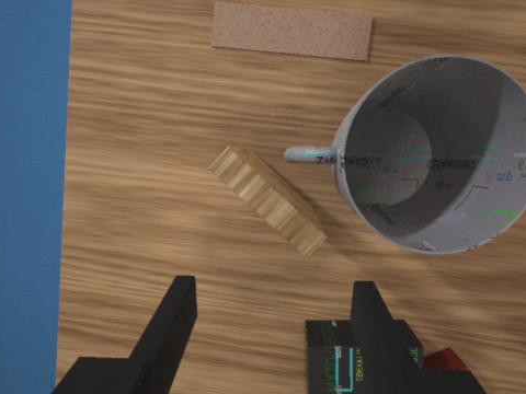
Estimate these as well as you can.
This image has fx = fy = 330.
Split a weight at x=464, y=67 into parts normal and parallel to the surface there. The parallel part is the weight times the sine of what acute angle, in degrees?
89
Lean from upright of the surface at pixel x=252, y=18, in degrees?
90
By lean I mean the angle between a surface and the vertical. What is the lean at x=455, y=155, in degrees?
6
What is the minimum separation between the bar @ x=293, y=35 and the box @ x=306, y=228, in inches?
3.2
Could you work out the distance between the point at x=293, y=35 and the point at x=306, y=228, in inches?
6.8
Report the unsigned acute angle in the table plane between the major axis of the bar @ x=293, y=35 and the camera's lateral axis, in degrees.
6
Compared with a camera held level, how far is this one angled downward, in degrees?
82
